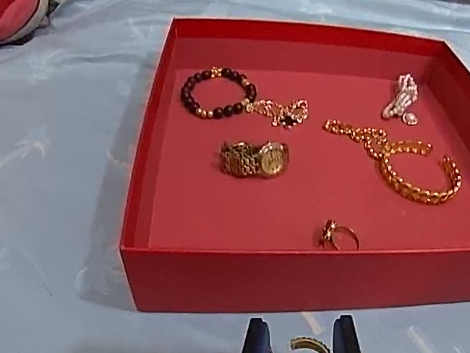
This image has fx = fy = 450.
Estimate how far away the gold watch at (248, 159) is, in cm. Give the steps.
True size ≈ 4.3 cm
Edge pixels: (220, 159), (288, 159)
Size in pixels = 288 - 220 = 68 px
Depth = focal length · true size / size in pixels = 450 · 4.3 / 68 = 28.5 cm
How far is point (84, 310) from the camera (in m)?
0.197
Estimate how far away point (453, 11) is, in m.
0.463
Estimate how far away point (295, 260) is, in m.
0.185
